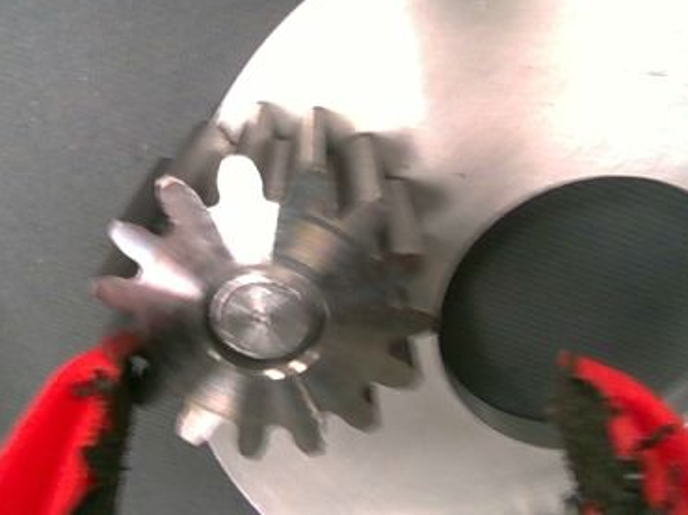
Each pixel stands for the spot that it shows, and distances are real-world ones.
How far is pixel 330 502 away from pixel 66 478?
0.069m

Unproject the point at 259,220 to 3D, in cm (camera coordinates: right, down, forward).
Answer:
(-1.0, -0.4, 8.3)

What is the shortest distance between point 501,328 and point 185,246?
0.065 m

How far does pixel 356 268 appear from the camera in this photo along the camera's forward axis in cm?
8.5

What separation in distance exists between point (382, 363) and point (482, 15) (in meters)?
0.047

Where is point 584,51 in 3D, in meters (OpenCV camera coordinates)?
(0.032, -0.028, 0.098)

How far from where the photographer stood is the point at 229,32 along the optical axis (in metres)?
0.109

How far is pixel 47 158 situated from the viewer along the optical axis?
117 millimetres

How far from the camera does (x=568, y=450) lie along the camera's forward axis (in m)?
0.089

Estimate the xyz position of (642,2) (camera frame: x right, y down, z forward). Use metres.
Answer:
(0.039, -0.033, 0.096)

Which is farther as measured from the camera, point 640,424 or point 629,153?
point 629,153

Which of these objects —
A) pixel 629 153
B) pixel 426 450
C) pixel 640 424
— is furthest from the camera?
pixel 426 450

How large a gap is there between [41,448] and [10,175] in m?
0.064

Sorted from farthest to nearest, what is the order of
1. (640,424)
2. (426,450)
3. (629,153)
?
(426,450) > (629,153) > (640,424)

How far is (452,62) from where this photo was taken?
98 mm

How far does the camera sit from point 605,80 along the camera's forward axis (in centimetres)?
10.0

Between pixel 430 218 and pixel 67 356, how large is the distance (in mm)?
73

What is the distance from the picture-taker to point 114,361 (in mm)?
86

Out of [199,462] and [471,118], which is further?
[199,462]

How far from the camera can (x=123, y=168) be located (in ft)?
0.386

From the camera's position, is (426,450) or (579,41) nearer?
(579,41)

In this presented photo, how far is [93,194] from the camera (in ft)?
0.392

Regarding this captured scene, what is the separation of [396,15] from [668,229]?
58mm
